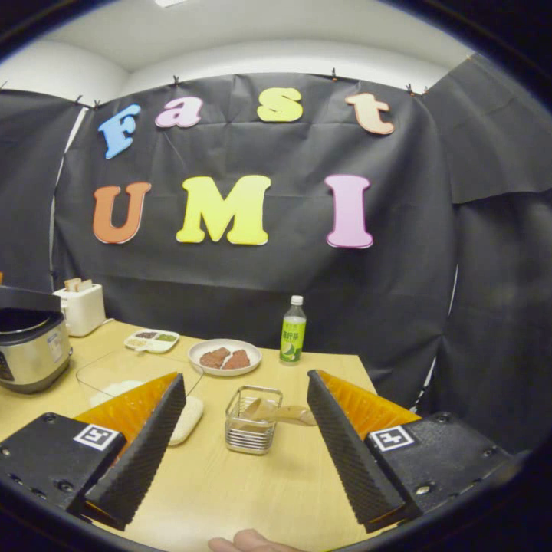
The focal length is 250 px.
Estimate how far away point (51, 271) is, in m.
0.95
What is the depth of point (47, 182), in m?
0.82
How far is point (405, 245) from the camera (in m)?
0.75
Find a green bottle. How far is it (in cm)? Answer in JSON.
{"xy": [294, 320], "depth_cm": 62.0}
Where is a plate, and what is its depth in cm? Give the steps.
Location: (211, 343)
Opposite edges: (187, 354), (261, 360)
Apparent span = sqrt((261 - 187)^2 + (360 - 354)^2) = 74 px
True span: about 19.8 cm
Distance from the camera = focal length * true span / apparent span = 250 * 19.8 / 74 = 66.9 cm
